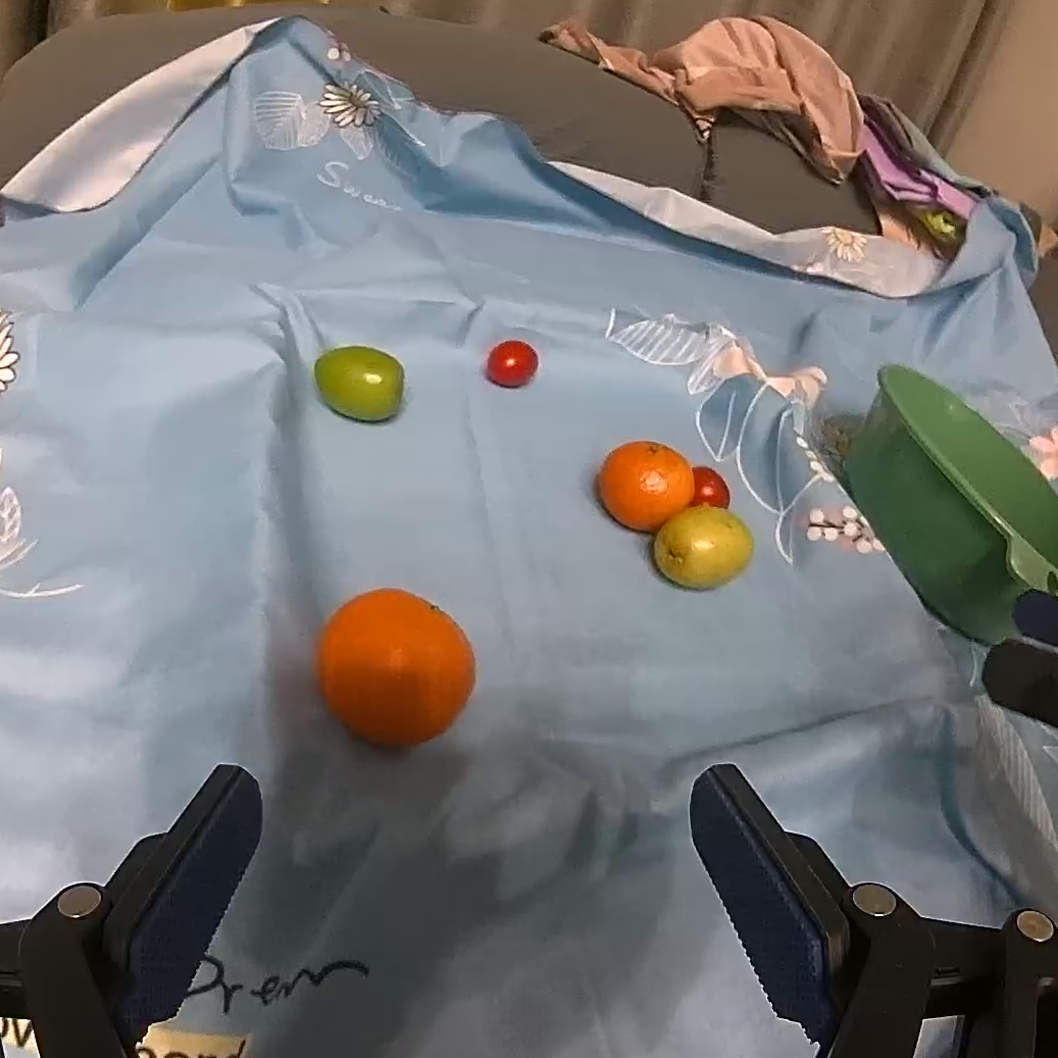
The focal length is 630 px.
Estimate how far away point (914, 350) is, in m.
0.60
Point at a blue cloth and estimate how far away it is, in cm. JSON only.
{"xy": [97, 536], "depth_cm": 20.4}
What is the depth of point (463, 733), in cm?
19.2
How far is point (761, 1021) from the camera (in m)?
0.14
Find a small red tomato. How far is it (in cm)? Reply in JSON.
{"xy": [510, 362], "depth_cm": 31.4}
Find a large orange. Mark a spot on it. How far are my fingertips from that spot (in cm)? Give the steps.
Where the fingertips would meet: pixel (479, 764), depth ≈ 13.1 cm
Large orange: pixel (395, 665), depth ≈ 16.2 cm
Forward = object depth − fingertip depth = 16.2 − 13.1 = 3.1 cm
Right of the fingertips ≈ -2.2 cm
Down from the fingertips ≈ -1.8 cm
Total distance = √(forward² + right² + down²) = √(3.1² + (-2.2)² + (-1.8)²) = 4.2 cm
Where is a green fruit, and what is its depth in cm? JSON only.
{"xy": [359, 383], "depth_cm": 26.3}
